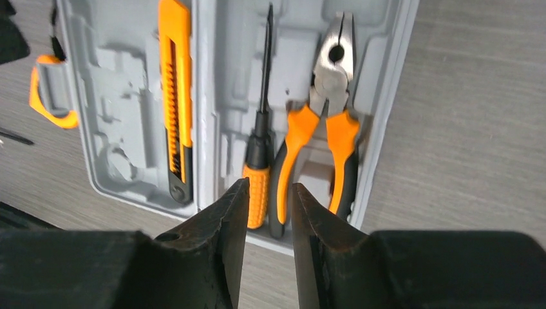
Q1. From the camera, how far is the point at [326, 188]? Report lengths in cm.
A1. Its depth is about 19.8 cm.

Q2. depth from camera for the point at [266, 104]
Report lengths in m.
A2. 0.194 m, roughly.

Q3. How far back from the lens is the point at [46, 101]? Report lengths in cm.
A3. Around 23.3 cm.

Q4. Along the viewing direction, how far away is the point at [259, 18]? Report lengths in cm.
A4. Its depth is about 18.3 cm.

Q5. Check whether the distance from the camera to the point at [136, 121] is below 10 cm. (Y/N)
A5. N.

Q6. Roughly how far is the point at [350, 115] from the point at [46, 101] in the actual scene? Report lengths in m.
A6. About 0.248 m, straight-line.

